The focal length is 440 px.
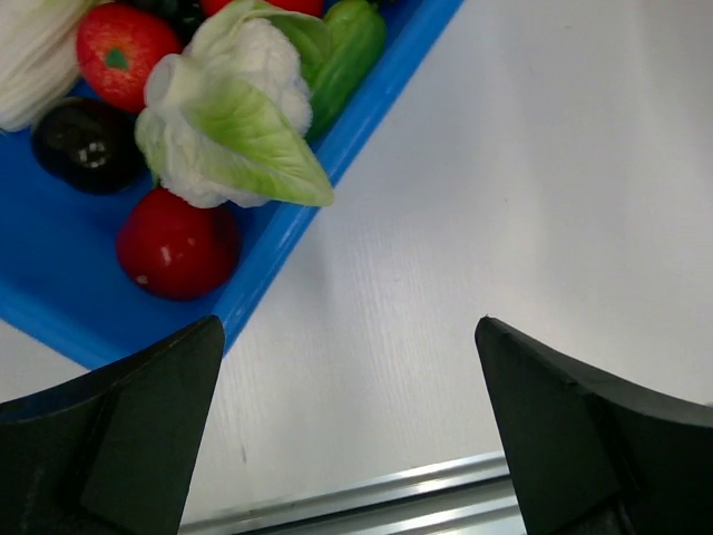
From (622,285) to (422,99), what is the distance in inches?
9.29

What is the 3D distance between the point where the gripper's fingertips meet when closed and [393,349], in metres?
0.214

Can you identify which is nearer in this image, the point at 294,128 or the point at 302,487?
the point at 294,128

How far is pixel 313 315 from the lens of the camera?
1.137 feet

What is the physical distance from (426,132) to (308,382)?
22.2 cm

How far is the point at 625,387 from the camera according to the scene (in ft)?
0.286

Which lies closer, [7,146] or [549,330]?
[7,146]

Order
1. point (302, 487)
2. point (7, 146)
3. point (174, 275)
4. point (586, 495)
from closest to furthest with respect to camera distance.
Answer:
point (586, 495) < point (174, 275) < point (7, 146) < point (302, 487)

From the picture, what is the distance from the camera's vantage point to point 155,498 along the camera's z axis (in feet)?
0.322

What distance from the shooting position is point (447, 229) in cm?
35.4

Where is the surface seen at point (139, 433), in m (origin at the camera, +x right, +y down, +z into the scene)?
(-0.046, 0.034, 0.091)

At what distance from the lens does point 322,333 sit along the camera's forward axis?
0.348 m

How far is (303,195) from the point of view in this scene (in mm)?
214

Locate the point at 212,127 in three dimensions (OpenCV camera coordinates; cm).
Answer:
(-6.9, -6.8, 20.3)

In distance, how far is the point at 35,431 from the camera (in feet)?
0.201

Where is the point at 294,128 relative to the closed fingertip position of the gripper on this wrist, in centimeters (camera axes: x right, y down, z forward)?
(-2.9, -8.9, 6.2)

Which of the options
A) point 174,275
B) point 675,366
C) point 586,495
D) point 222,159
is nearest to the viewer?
point 586,495

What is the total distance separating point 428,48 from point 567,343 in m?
0.276

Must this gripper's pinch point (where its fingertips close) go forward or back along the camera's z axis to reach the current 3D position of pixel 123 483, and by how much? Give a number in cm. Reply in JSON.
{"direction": "back", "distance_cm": 6.5}

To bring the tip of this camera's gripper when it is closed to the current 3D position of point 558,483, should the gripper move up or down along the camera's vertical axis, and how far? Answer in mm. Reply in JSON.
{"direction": "down", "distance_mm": 26}

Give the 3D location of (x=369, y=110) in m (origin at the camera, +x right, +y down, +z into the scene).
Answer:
(0.006, -0.081, 0.217)

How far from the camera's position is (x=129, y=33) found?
0.836ft

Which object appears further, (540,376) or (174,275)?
(174,275)

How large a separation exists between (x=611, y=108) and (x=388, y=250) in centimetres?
22.6

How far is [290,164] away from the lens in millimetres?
209

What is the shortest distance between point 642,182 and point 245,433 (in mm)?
396
